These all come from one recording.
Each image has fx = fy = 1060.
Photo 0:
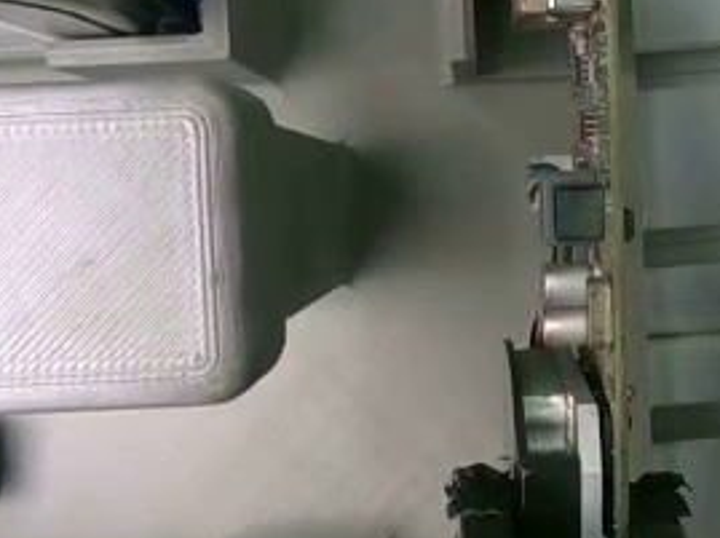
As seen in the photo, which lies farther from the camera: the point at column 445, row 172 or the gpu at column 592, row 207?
the point at column 445, row 172
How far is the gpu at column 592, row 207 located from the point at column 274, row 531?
about 12 cm
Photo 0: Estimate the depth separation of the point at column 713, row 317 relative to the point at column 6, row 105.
about 13 cm
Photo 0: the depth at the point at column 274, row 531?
about 24 cm
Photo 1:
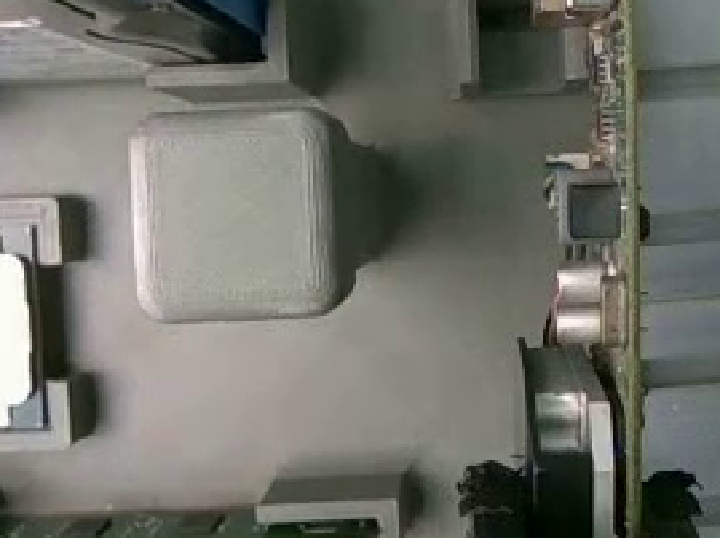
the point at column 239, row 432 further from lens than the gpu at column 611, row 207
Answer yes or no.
yes
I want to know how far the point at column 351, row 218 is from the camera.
about 16 cm
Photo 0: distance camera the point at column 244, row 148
about 10 cm
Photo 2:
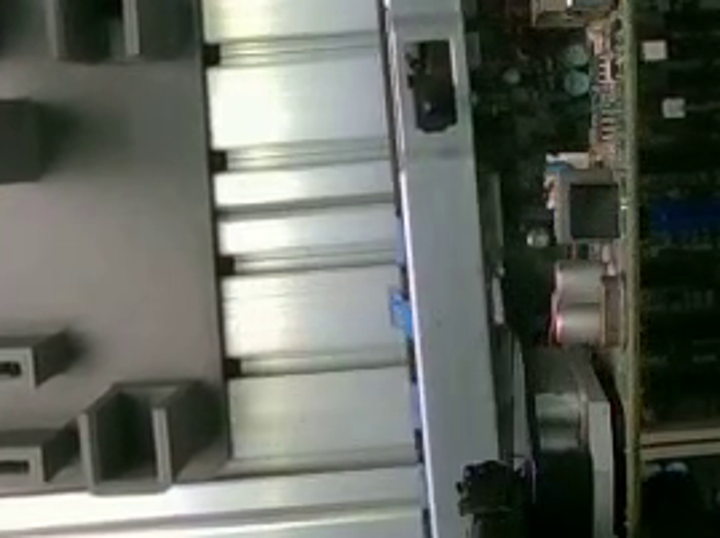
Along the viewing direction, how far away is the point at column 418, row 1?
about 22 cm
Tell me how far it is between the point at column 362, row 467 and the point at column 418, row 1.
about 23 cm
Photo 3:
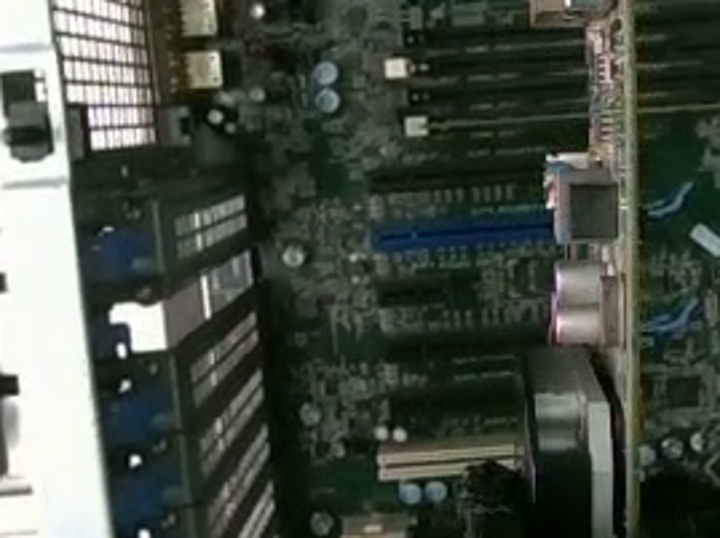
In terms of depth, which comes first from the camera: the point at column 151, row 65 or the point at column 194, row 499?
the point at column 194, row 499
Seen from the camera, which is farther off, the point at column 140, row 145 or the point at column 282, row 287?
the point at column 282, row 287
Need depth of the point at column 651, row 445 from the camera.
about 38 cm
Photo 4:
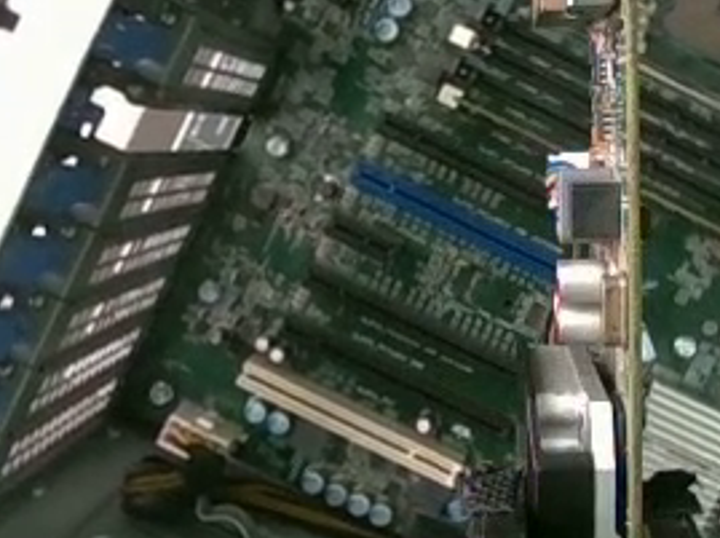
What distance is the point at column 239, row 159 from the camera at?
about 39 cm
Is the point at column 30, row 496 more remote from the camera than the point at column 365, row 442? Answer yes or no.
no
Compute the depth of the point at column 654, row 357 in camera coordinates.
about 38 cm
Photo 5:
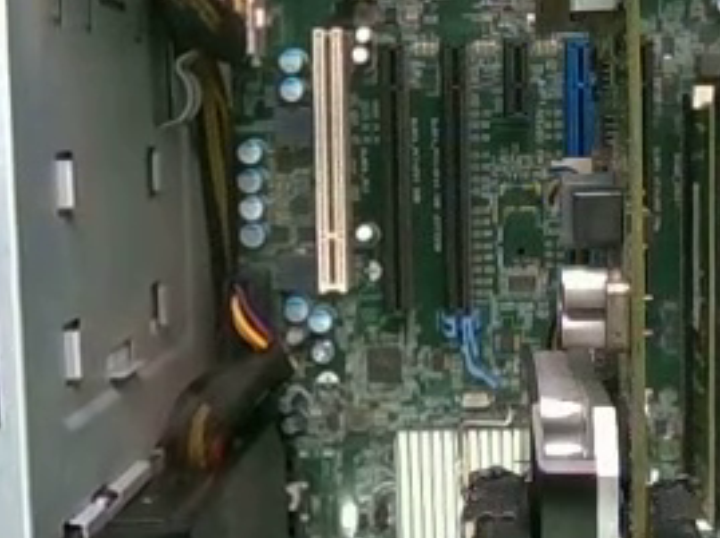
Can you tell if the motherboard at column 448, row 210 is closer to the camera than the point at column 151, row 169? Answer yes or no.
no
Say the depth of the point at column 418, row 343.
about 36 cm
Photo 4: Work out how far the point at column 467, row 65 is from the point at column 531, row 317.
about 9 cm
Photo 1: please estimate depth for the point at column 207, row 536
about 28 cm
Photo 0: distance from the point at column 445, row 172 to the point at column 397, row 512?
about 8 cm
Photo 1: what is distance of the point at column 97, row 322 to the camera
about 30 cm
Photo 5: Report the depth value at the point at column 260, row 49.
about 35 cm
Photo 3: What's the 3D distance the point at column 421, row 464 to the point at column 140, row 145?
about 15 cm
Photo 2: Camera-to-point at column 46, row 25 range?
about 36 cm
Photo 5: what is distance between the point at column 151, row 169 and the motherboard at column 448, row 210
about 10 cm
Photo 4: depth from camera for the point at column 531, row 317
about 38 cm
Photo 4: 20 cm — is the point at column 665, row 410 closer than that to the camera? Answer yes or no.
no
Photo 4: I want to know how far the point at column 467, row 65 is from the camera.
about 36 cm
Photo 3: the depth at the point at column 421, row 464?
about 38 cm
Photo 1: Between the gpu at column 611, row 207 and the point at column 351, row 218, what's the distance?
about 4 cm
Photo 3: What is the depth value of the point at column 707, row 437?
about 38 cm
